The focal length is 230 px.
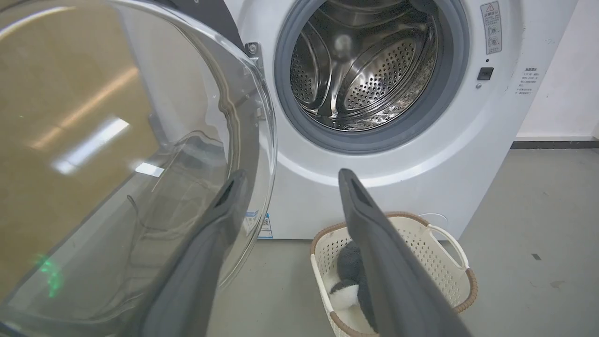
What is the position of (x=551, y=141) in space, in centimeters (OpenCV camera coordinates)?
(112.9, -9.8, 95.7)

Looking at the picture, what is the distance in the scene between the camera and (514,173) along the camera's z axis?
0.870 metres

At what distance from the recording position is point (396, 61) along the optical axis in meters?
0.719

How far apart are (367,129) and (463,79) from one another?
0.192m

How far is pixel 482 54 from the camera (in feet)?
1.217

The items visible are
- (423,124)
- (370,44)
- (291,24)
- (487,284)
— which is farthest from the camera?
(370,44)

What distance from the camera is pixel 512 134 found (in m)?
0.430

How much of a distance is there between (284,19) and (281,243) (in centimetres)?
57.5

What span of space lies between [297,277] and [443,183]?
427mm

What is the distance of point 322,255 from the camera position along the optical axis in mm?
541

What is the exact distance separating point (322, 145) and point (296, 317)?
15.70 inches

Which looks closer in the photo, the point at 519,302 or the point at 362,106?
the point at 519,302

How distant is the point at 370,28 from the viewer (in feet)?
2.281

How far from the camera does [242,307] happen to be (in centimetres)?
55.1

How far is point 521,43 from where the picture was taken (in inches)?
13.48

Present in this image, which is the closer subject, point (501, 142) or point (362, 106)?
point (501, 142)

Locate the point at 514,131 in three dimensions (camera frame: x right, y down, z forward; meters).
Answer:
(0.421, -0.061, 0.426)

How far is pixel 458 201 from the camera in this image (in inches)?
21.25

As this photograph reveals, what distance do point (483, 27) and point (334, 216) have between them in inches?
18.68

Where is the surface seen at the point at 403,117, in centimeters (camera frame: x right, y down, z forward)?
(22.3, -9.6, 47.8)

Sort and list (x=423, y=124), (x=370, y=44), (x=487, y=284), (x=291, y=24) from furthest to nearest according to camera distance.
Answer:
(x=370, y=44) → (x=487, y=284) → (x=423, y=124) → (x=291, y=24)

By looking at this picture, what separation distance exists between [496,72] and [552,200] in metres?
0.711

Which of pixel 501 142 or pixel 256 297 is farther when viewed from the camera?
pixel 256 297
